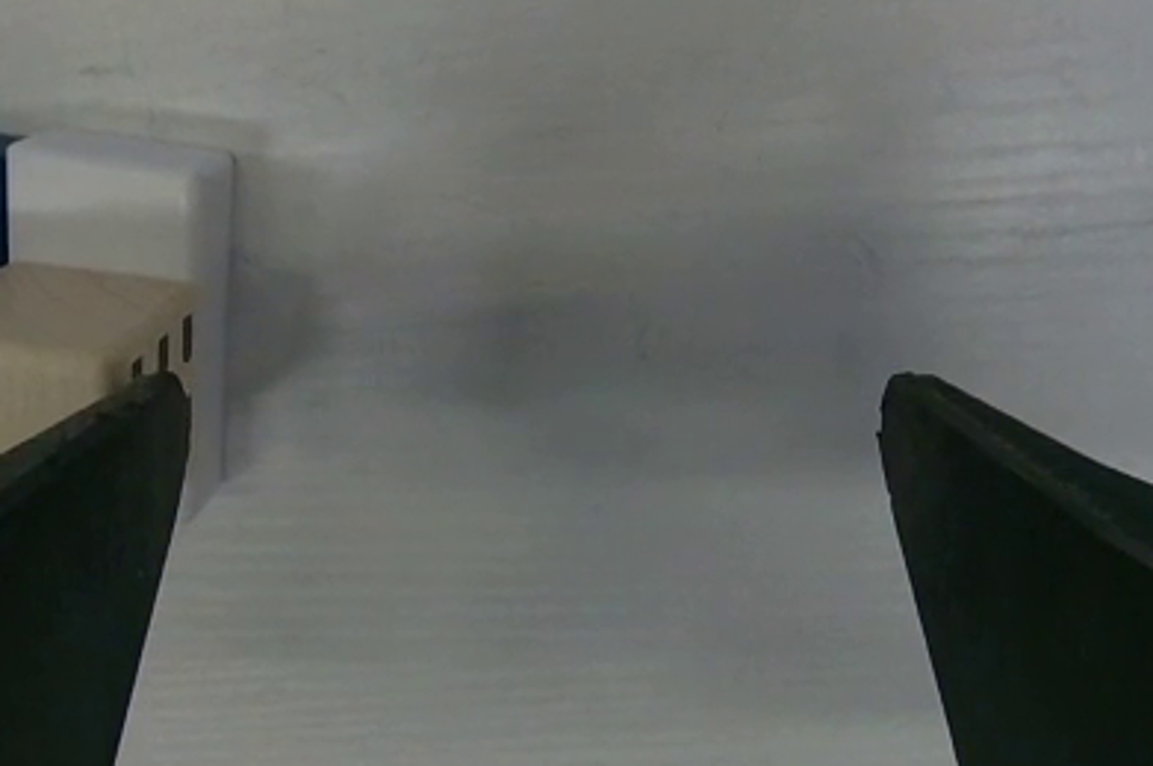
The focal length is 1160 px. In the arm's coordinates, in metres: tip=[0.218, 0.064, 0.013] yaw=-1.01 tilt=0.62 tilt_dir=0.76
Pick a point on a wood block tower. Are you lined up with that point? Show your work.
Wood block tower: at (42, 355)
Spot straight below the gripper: (569, 307)
Error right in the image ≈ -0.062 m
Error up in the image ≈ 0.003 m
Image right, in the arm's axes = (cos(yaw), sin(yaw)) = (cos(-1.01), sin(-1.01)) = (0.532, -0.847)
Image up, in the arm's axes = (-sin(yaw), cos(yaw)) = (0.847, 0.532)
Move = error right × image right + error up × image up = -0.062 × (0.532, -0.847) + 0.003 × (0.847, 0.532) = (-0.030, 0.054) m
Target = tip + move = (0.218, 0.064) + (-0.030, 0.054) = (0.188, 0.118) m
Distance to move = √((-0.030)² + 0.054²) = 0.062 m
Lined up (within 0.02 m)? 0.062 ≥ 0.02, so no
